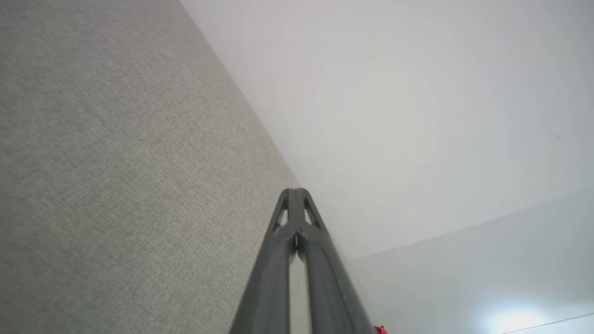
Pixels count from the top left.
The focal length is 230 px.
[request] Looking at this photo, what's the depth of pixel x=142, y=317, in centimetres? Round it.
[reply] 15
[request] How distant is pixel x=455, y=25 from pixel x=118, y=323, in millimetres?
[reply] 657
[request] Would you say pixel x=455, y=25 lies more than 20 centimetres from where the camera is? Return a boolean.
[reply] true
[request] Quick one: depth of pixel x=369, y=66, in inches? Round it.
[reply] 21
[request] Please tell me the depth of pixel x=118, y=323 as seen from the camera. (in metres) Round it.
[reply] 0.13
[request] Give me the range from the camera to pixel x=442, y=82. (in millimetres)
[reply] 526
